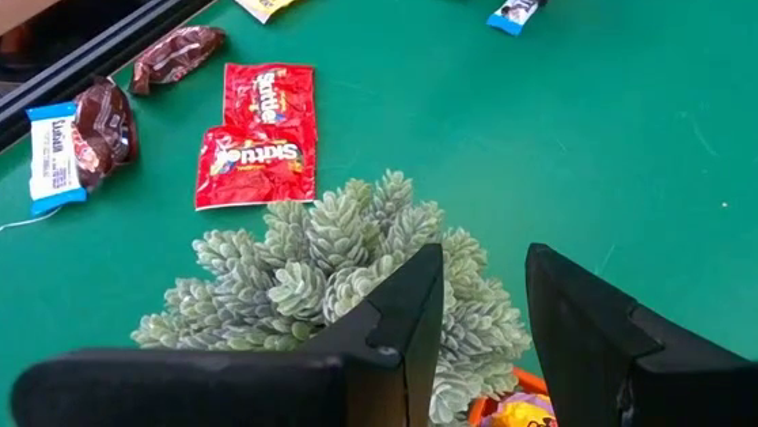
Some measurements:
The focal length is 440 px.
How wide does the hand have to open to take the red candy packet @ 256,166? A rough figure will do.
Around 8 cm across.
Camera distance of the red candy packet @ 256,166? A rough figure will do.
32 cm, roughly.
